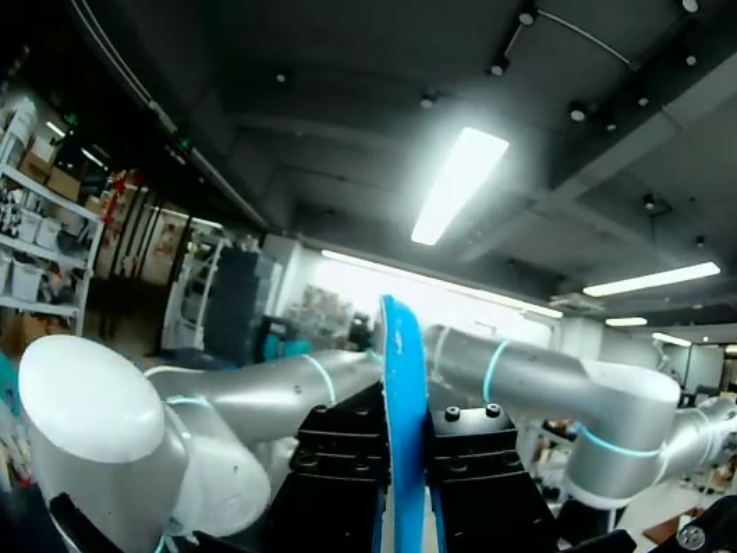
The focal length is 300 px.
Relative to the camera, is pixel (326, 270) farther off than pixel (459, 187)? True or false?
True.

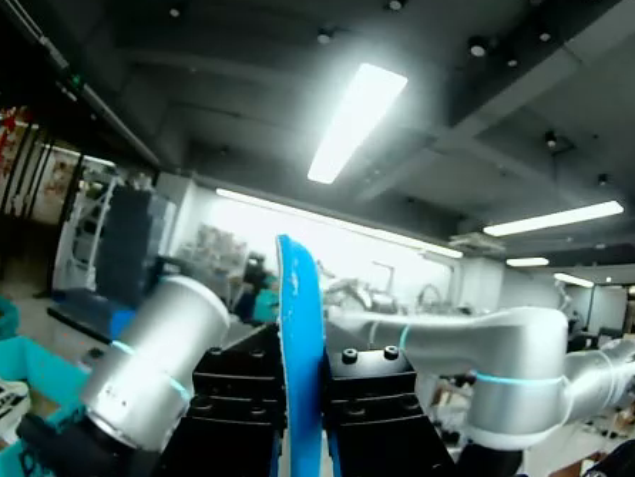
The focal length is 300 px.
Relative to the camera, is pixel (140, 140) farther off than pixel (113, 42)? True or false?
True.

